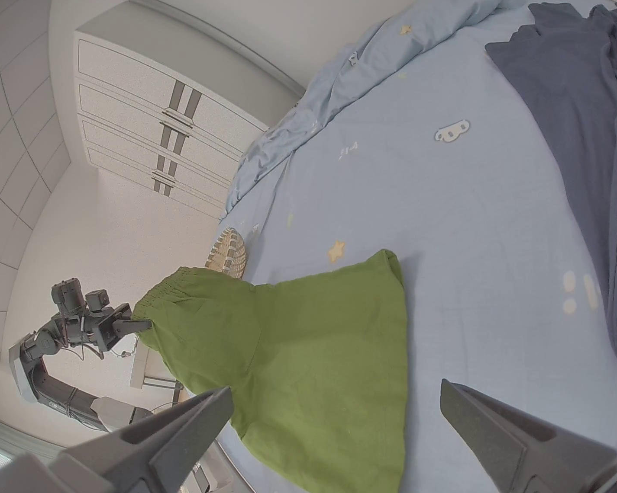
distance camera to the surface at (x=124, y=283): 90.6 inches
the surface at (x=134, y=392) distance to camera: 93.9 inches
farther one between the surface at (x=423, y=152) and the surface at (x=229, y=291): the surface at (x=229, y=291)
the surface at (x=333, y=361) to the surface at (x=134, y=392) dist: 153.2 inches
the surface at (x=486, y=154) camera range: 7.9 inches
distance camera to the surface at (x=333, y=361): 9.1 inches
